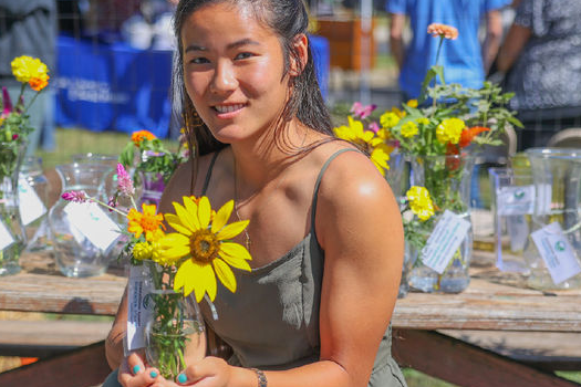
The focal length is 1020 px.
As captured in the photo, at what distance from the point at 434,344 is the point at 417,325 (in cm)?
24

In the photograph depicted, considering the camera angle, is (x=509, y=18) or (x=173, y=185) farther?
(x=509, y=18)

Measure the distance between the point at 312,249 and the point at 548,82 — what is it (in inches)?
114

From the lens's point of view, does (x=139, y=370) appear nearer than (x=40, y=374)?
Yes

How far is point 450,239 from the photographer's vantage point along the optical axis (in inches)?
86.0

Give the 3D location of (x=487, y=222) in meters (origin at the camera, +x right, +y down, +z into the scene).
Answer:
(0.55, 0.08, 2.86)

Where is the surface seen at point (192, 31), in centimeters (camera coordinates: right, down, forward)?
(-17, -27, 172)

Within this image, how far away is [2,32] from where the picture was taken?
183 inches

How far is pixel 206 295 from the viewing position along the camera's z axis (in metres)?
1.83

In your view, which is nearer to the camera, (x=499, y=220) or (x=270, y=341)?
(x=270, y=341)

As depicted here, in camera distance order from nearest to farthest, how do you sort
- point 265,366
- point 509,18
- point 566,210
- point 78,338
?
point 265,366 → point 566,210 → point 78,338 → point 509,18

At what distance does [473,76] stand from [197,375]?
304cm

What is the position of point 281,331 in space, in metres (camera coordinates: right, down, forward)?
(-0.02, 0.24, 1.76)

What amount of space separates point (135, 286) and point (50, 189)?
1126 millimetres

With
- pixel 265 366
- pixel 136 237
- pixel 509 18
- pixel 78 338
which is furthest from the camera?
pixel 509 18

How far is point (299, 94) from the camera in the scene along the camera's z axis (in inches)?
72.0

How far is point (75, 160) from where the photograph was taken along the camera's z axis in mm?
2369

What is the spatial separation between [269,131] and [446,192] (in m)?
0.59

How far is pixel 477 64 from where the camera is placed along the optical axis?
4396 millimetres

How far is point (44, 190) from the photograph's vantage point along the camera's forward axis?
248 cm

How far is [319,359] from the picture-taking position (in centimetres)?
174

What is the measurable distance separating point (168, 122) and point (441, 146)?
475 centimetres

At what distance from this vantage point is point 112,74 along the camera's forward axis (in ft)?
24.9
